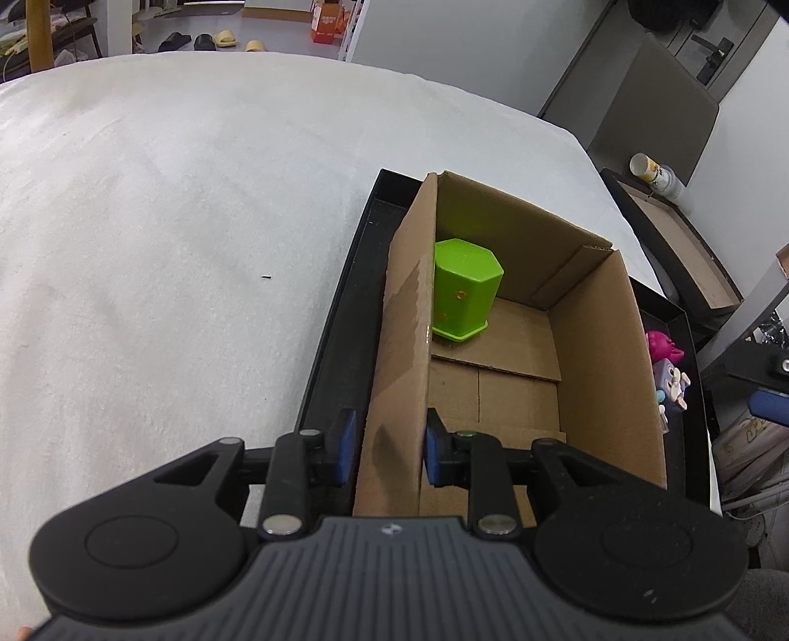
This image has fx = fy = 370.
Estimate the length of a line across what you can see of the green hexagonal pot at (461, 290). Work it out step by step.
Real size ≈ 6.3 cm
Opposite edges: (466, 340), (469, 242)
Apparent size = √((469 - 466)² + (340 - 242)²) = 98 px
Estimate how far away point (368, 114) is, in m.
0.40
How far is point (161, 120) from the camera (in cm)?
30.2
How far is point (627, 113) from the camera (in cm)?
57.6
